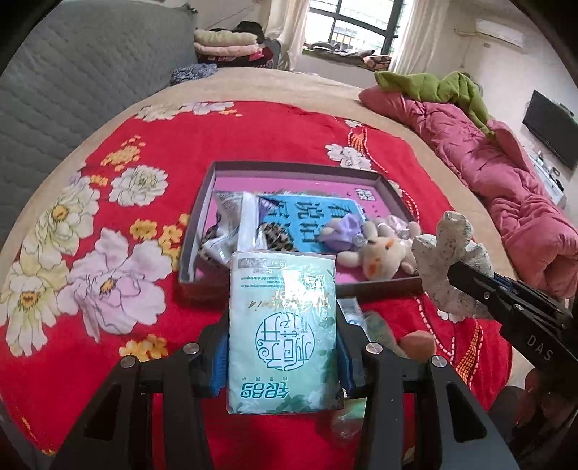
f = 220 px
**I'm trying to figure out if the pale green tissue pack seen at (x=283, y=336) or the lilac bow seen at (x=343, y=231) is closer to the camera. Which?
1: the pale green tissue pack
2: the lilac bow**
1

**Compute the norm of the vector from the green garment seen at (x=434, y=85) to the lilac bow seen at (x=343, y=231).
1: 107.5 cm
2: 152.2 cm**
1

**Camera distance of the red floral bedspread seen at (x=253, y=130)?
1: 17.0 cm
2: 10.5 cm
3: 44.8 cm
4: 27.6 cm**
3

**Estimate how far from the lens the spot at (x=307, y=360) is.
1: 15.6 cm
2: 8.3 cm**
2

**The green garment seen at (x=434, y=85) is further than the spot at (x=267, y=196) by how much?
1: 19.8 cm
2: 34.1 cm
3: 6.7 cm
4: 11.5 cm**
2

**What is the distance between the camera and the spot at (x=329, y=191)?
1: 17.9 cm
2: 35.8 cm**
2

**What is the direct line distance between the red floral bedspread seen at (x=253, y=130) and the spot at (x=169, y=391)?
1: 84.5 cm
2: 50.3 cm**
2

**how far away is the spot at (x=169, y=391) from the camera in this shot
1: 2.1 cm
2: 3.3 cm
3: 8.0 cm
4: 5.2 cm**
4

